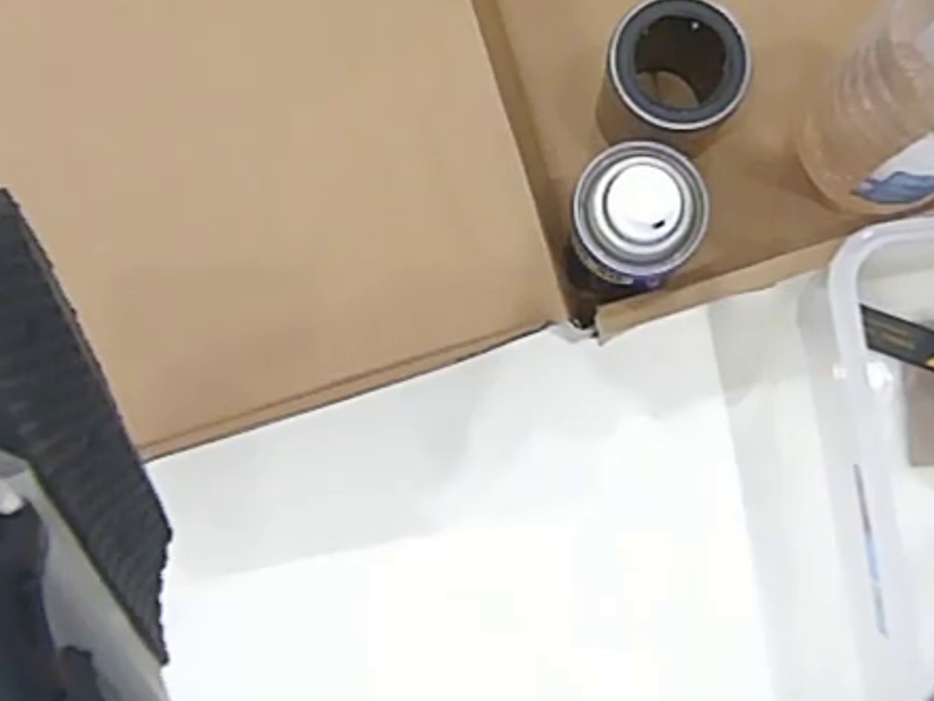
### Grasp planning: width of the small can at [636, 229]? Round it.
4cm

### Camera distance of the small can at [636, 229]? Round it.
32cm

